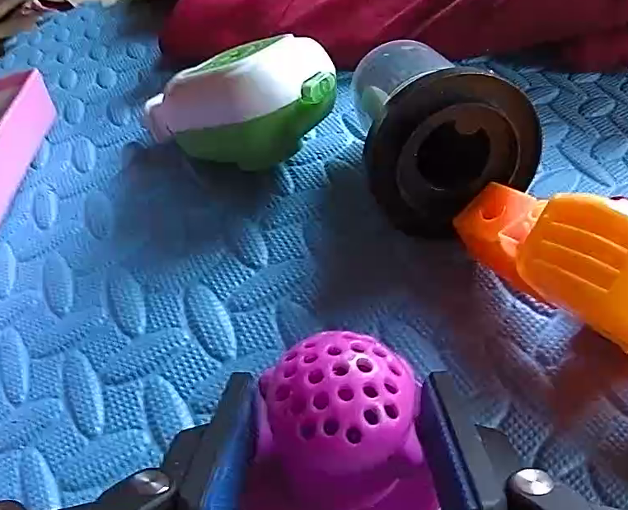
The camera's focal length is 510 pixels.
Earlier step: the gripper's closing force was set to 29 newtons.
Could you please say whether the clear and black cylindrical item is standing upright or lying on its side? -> It is lying on its side.
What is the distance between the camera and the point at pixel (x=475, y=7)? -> 21.9 cm
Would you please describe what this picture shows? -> A gripper's two dark jaws are on either side of a purple object with a dome full of holes, with a green and white item, a clear and black cylindrical item and an orange item lying beyond it.
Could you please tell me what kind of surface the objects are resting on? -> They are resting on a blue textured mat with a raised pattern.
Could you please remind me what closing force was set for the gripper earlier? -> The closing force was set to 29 newtons.
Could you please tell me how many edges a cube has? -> Twelve edges
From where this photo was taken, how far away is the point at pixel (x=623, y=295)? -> 9.3 cm
